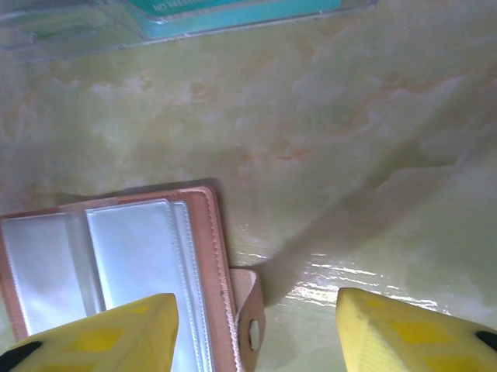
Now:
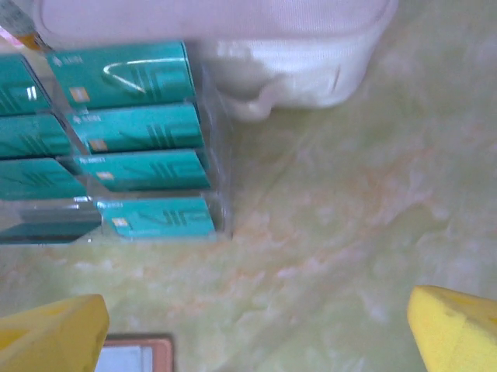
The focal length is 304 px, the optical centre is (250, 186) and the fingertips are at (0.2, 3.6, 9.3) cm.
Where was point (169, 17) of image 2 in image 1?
out of view
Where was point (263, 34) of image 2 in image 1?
out of view
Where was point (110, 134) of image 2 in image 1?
out of view
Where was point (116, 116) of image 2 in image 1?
out of view
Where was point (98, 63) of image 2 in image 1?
out of view
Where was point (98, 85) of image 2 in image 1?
out of view
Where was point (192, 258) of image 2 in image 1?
[283, 58]
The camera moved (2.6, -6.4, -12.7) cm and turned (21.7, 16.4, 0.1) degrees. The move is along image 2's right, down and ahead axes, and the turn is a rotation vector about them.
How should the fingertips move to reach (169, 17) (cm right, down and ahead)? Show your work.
In image 1: out of view, so can't triangulate
Depth ≈ 20.3 cm
Right of the camera ≈ -5.5 cm
Down from the camera ≈ -11.5 cm
From the fingertips = (right, down, depth) - fingertips = (-5.5, -11.5, 20.3) - (0.2, 3.6, 9.3) = (-5.7, -15.1, 11.0) cm
Between the fingers? no
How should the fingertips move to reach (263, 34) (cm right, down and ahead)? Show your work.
In image 1: out of view, so can't triangulate
Depth ≈ 19.0 cm
Right of the camera = (x - centre x) × depth / focal length = (263 - 250) × 19.0 / 304 = 0.8 cm
Down from the camera = (y - centre y) × depth / focal length = (34 - 186) × 19.0 / 304 = -9.5 cm
From the fingertips = (right, down, depth) - fingertips = (0.8, -9.5, 19.0) - (0.2, 3.6, 9.3) = (0.6, -13.1, 9.7) cm
Between the fingers? no
